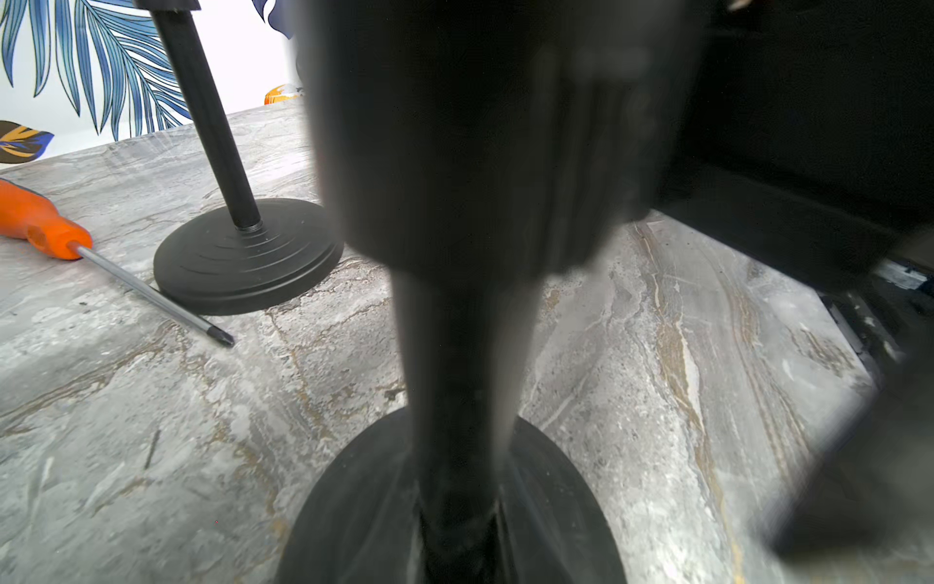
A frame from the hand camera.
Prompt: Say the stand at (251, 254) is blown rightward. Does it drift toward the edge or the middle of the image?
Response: the middle

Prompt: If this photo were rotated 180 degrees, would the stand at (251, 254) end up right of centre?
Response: yes

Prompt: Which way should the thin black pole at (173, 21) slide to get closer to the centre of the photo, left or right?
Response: right

